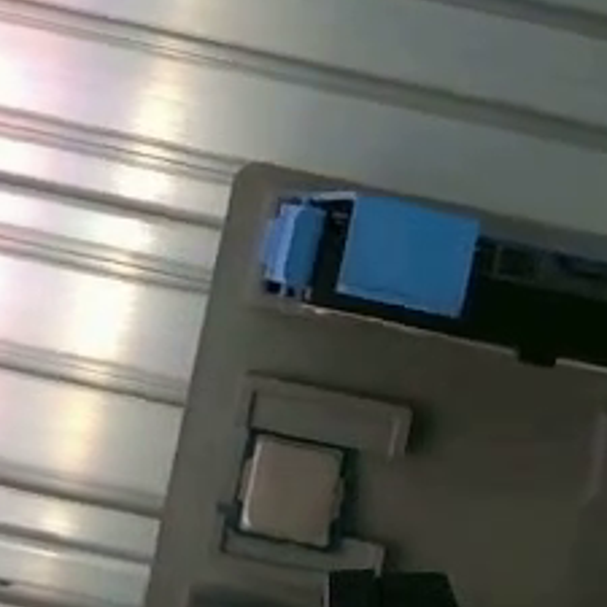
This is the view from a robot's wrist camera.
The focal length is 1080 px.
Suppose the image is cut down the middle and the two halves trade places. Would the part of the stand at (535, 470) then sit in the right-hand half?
no
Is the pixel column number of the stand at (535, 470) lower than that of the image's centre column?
no
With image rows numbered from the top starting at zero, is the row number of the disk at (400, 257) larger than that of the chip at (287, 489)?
no
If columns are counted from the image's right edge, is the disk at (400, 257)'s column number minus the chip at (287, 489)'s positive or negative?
negative
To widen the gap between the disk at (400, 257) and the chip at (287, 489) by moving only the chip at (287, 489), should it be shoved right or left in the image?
left
